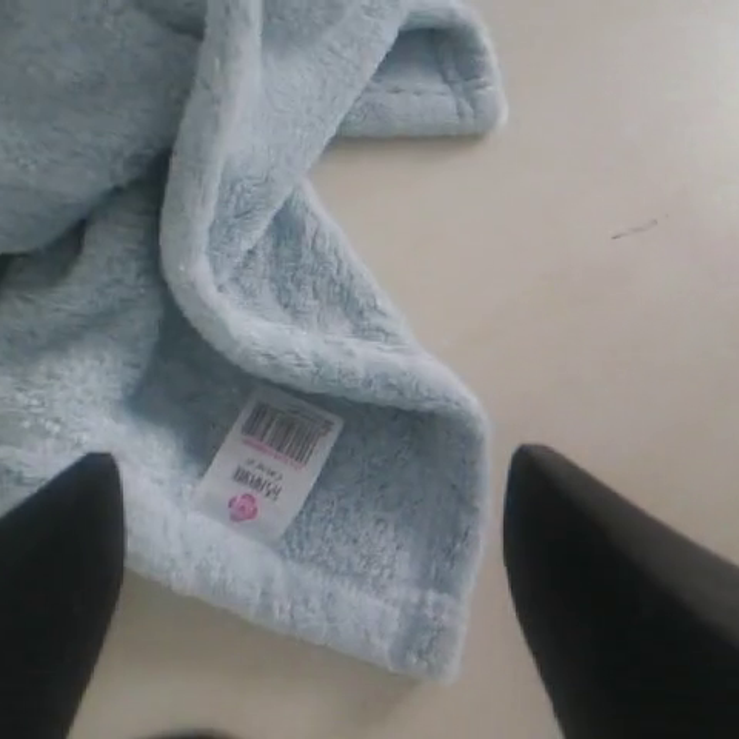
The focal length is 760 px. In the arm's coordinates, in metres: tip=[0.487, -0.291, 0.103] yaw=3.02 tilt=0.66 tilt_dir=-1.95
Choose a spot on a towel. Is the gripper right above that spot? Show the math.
Towel: pixel (85, 247)
Spot straight below the gripper: (246, 542)
Offset right in the picture ≈ -0.051 m
Offset up in the picture ≈ 0.078 m
Picture right, in the arm's axes = (cos(yaw), sin(yaw)) = (cos(3.02), sin(3.02)) = (-0.993, 0.121)
Picture up, in the arm's axes = (-sin(yaw), cos(yaw)) = (-0.121, -0.993)
Move = offset right × picture right + offset up × picture up = -0.051 × (-0.993, 0.121) + 0.078 × (-0.121, -0.993) = (0.041, -0.084) m
New position = tip + move = (0.487, -0.291) + (0.041, -0.084) = (0.528, -0.375) m
Distance to move = √(0.041² + (-0.084)²) = 0.093 m
Lined up (within 0.02 m)? 0.093 ≥ 0.02, so no
